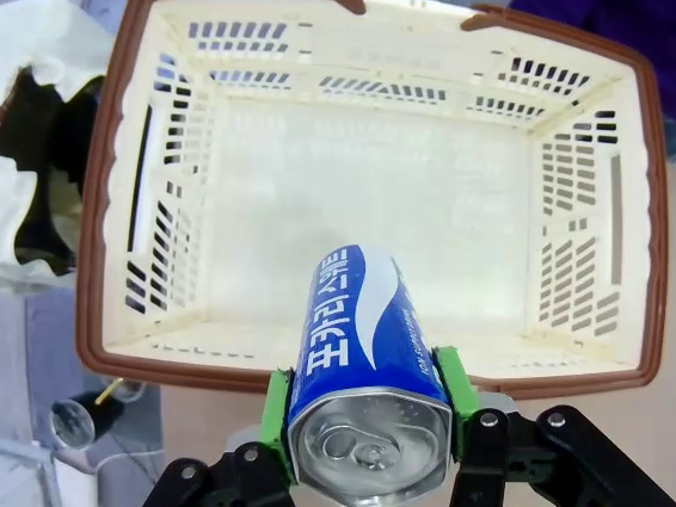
1. From where the camera stands, is the basket at (86, 258) or the spot at (206, 204) closer? Answer in a sentence.
The basket at (86, 258) is in front.
2. Can you tell how far the blue can at (366, 340) is from the camera? A rough figure will do. Answer in a sentence.
It's roughly 5 in from the lens.
3. the depth at the spot at (671, 74)? A rough figure will do. Answer in a sentence.
Its depth is about 14 in.
4. What's the z-distance of the spot at (56, 464) from the camera? A rough figure will do. Tell me briefly.
Looks like 46 in.
5. Checking: how far is the spot at (90, 465) from my camera right now? A rough figure will do. Tell me briefly.
48 in.
6. Does the camera see the spot at (88, 248) at a greater distance than the spot at (452, 140)? True or false?
False.
7. Distance of the spot at (673, 196) from the lens? A rough figure will do. Tell me briefly.
Roughly 18 in.
